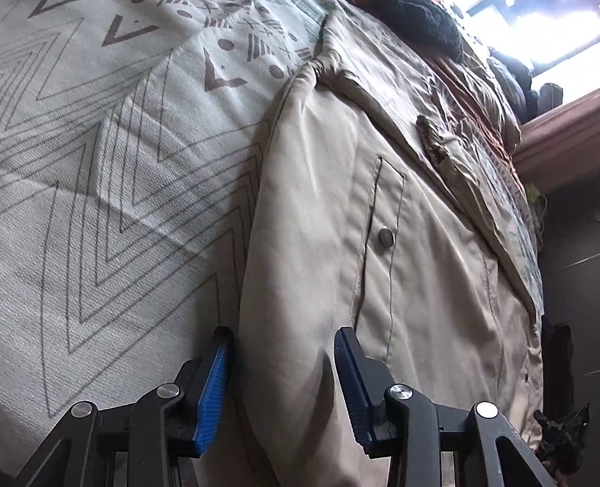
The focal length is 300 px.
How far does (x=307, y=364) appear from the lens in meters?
0.10

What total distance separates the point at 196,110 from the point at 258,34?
0.458 ft

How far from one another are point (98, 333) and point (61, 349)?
0.052 ft

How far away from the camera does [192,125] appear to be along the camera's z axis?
5.45 inches

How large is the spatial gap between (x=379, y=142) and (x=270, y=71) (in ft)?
0.39

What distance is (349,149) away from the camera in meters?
0.22

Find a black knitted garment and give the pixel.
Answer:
(416, 12)

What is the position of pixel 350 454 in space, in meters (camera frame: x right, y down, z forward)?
(0.021, 0.081, 0.093)

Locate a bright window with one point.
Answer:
(537,2)

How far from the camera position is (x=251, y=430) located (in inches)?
4.06

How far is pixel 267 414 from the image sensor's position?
9.3 cm

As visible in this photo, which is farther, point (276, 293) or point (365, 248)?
point (365, 248)

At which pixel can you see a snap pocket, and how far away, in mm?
(386, 235), 200 mm

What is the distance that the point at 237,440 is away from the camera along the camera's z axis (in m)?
0.10

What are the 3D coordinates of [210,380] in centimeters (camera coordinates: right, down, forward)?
(-2.6, 4.0, 7.7)

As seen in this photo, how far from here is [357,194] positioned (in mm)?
204

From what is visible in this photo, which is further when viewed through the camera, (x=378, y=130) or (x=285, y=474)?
(x=378, y=130)

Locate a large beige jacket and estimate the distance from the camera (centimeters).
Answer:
(416, 230), 22.7 centimeters

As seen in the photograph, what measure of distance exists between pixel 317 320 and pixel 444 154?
1.150 feet

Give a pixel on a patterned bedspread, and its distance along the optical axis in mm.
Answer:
(52, 128), 94 mm

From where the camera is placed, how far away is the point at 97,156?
0.10 m

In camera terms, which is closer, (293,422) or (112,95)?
(293,422)
